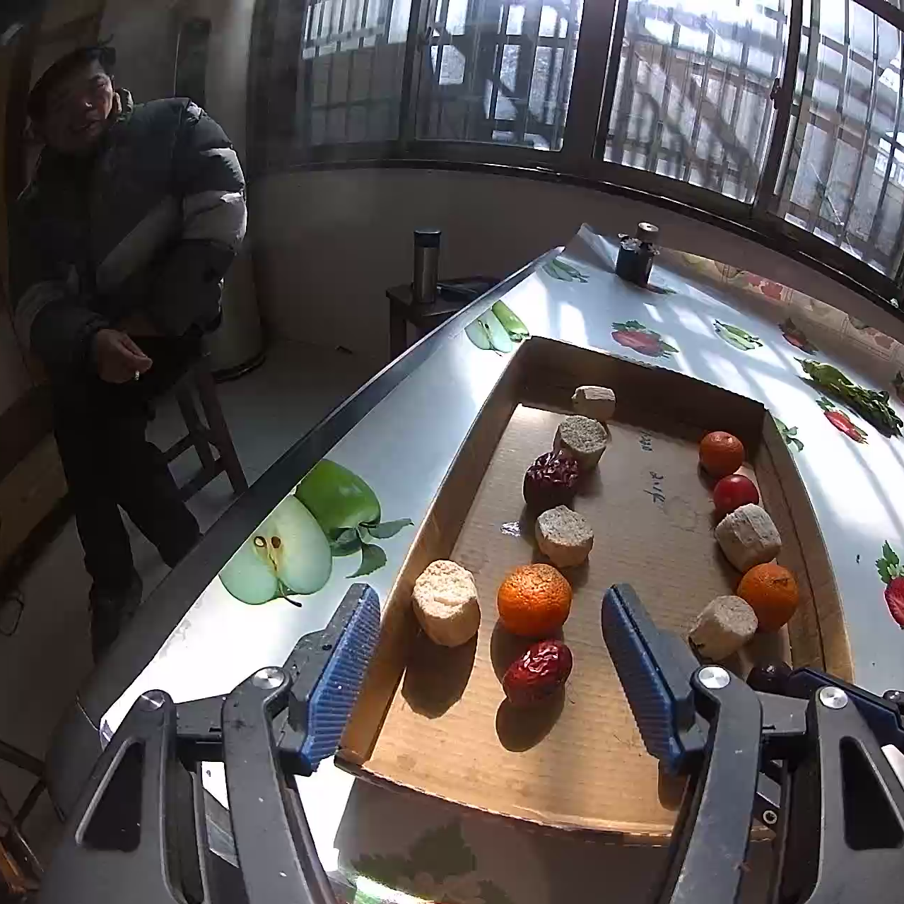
Could you tell me whether the pale cut chunk would fit into a gap 0.01 meters wide? Yes or no? Answer: No
How far does the red date lie from the point of view of this shot, in meters? Answer: Roughly 0.15 meters
What's the 3D distance the cardboard tray at x=423, y=565 to the bench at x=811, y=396, in meters? Answer: Roughly 0.50 meters
Is it the bench or the pale cut chunk that's closer to the camera? Answer: The pale cut chunk
